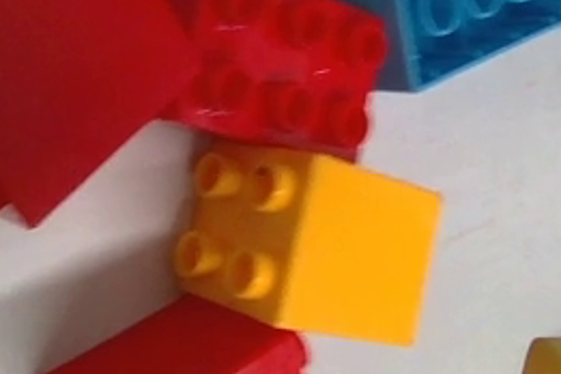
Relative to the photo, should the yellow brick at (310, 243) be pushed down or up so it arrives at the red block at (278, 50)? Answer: up
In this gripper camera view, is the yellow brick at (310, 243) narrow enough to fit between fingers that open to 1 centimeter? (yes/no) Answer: no
